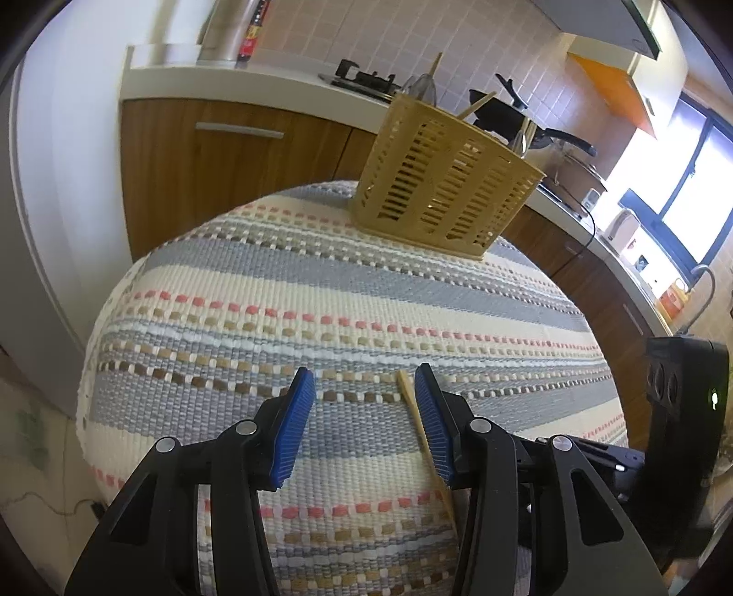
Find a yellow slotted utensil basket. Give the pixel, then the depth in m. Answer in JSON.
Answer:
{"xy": [440, 184], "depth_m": 0.246}

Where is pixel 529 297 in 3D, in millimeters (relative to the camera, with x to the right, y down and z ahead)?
(222, -9, 339)

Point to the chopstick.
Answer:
(412, 408)

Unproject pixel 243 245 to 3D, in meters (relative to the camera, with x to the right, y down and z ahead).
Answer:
(-0.098, -0.047, 0.207)

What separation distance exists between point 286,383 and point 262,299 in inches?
2.48

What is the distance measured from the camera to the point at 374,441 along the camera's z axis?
0.148 metres

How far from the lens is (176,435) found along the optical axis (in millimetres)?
107

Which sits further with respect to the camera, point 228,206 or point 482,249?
point 228,206

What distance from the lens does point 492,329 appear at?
0.259 metres

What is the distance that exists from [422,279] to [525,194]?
0.534 ft

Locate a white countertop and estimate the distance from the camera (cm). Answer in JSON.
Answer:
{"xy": [257, 83], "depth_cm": 27.7}

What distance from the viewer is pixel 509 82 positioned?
0.531 metres

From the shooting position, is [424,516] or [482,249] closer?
[424,516]

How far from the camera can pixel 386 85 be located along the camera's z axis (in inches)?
20.73

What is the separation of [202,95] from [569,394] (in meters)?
0.606

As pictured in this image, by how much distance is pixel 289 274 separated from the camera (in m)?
0.207

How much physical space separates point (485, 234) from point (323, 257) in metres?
0.200

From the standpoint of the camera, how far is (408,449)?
0.495ft

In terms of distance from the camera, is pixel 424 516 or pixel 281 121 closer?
pixel 424 516

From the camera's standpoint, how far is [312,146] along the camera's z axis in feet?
1.260

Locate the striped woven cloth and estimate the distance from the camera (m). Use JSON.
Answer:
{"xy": [321, 298], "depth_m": 0.203}
